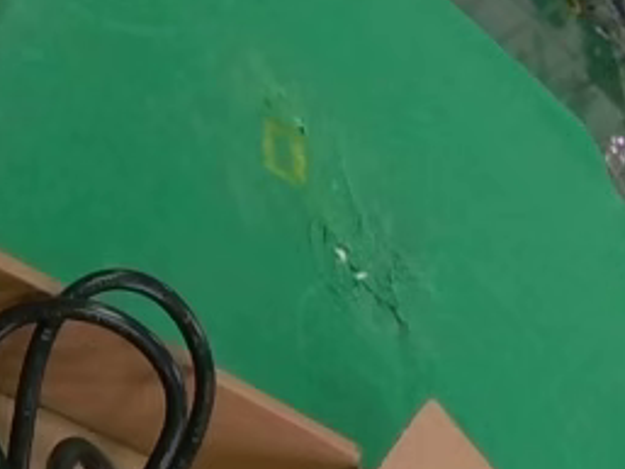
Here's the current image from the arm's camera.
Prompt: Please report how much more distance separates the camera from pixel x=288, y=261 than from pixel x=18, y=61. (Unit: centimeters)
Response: 8.1

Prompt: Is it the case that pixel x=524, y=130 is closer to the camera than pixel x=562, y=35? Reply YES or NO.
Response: YES

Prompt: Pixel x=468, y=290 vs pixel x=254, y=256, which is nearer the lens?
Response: pixel x=254, y=256

